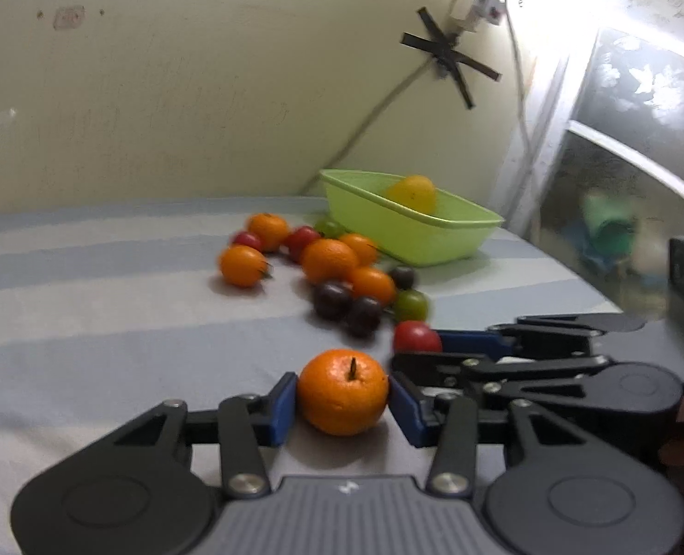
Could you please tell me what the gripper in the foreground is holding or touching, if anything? The gripper in the foreground has a small orange citrus fruit with a dark stem between its blue-tipped fingers.
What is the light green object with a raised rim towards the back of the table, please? It is a light green plastic basket or bowl.
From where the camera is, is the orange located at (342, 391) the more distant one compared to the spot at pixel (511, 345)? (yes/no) no
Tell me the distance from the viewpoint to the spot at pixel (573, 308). 33.5 cm
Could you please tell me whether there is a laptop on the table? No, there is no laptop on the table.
